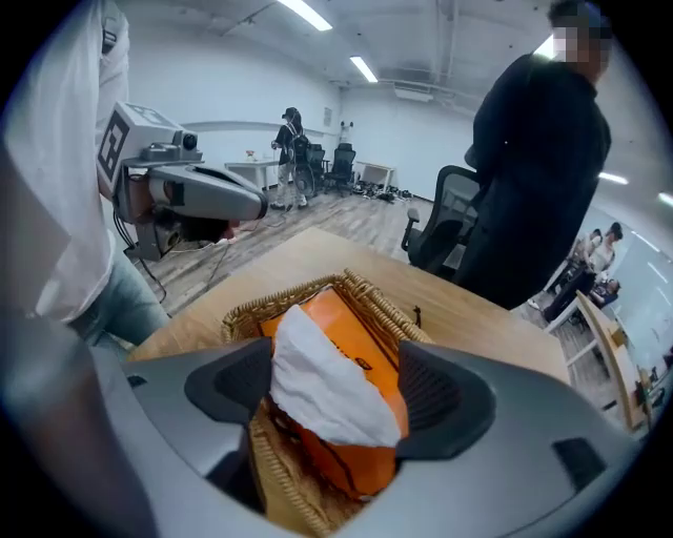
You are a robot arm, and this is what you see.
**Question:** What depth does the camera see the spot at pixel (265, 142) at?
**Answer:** ~253.3 cm.

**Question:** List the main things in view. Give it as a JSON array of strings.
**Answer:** ["gripper jaws", "table", "basket", "orange packet", "crumpled white tissue", "office chairs", "people", "second gripper with a camera", "ceiling lights"]

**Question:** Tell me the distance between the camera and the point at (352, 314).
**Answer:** ~15.1 cm.

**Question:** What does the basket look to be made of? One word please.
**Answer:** Wicker

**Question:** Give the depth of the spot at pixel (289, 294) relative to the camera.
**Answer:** ~15.1 cm.

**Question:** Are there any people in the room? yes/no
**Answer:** Yes, several people

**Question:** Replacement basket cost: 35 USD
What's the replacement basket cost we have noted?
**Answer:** 35 USD

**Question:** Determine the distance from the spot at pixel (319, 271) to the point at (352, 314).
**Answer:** ~16.7 cm.

